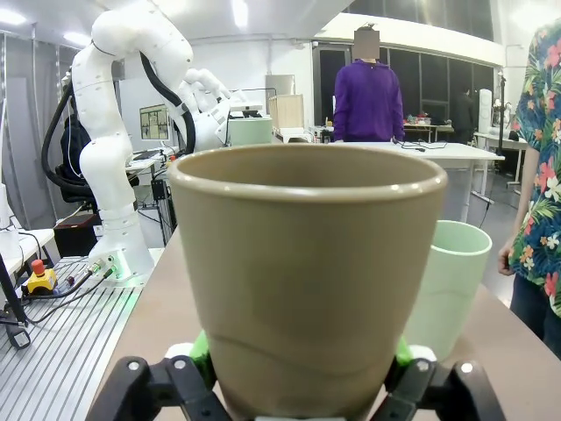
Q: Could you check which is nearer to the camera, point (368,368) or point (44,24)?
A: point (368,368)
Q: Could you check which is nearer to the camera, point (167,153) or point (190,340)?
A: point (190,340)
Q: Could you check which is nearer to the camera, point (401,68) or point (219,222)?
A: point (219,222)
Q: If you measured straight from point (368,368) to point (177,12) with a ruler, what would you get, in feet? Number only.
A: 15.7
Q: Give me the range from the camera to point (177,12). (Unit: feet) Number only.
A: 11.6
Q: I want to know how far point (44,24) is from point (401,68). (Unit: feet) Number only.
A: 20.4
